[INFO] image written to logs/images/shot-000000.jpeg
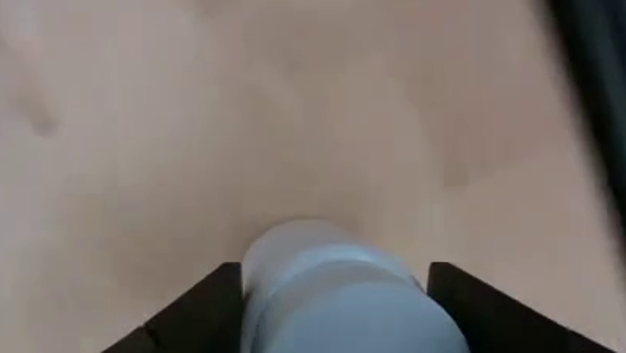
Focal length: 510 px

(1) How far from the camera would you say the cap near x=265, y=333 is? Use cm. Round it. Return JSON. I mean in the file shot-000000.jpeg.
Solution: {"answer_cm": 8}
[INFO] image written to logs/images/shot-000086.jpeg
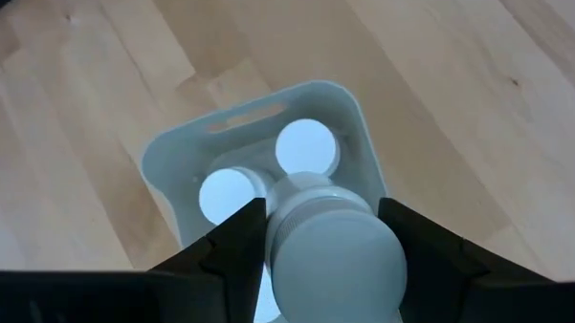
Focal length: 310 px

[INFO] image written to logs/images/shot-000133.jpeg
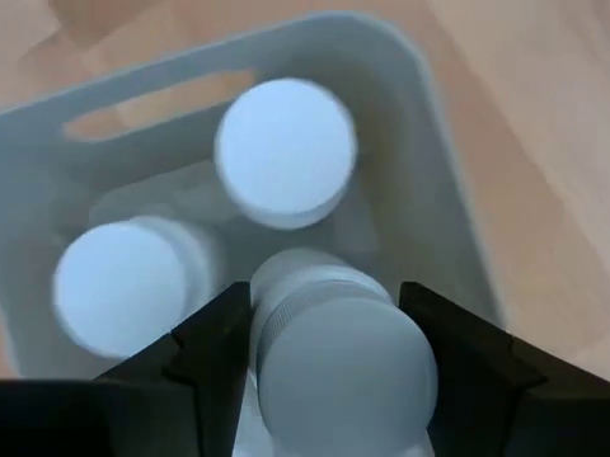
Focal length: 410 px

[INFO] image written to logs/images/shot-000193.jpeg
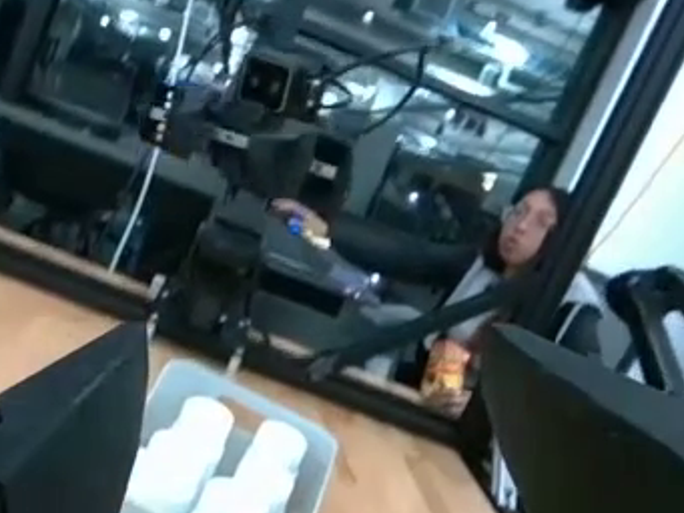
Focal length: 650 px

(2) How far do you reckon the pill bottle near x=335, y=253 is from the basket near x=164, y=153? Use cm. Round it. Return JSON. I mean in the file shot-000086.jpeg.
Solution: {"answer_cm": 17}
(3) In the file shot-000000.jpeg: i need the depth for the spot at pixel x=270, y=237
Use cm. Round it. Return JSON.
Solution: {"answer_cm": 14}
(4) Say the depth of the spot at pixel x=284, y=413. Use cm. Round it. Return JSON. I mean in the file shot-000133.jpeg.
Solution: {"answer_cm": 7}
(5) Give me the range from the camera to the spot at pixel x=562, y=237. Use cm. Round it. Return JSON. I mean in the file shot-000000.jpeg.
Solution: {"answer_cm": 17}
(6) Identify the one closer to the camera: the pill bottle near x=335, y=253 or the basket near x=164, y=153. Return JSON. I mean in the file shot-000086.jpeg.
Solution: {"answer": "pill bottle"}
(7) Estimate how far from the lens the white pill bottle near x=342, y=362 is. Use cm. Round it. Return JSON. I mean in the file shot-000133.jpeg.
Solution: {"answer_cm": 8}
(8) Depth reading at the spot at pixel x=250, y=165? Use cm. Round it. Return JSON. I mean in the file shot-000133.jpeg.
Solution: {"answer_cm": 11}
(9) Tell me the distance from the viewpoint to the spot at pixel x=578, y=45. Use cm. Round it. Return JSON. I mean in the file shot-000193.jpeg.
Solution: {"answer_cm": 358}
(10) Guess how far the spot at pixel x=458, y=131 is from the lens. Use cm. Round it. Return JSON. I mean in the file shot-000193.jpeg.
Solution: {"answer_cm": 365}
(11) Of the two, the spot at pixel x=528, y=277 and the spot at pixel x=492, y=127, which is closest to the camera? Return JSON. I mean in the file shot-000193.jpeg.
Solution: {"answer": "spot at pixel x=528, y=277"}
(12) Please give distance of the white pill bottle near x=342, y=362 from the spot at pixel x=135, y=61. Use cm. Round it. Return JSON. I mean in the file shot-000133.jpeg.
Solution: {"answer_cm": 16}
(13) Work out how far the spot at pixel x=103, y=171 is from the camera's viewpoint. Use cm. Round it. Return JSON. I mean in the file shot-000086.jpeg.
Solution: {"answer_cm": 28}
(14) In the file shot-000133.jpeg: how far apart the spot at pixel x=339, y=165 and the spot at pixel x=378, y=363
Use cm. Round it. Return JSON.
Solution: {"answer_cm": 6}
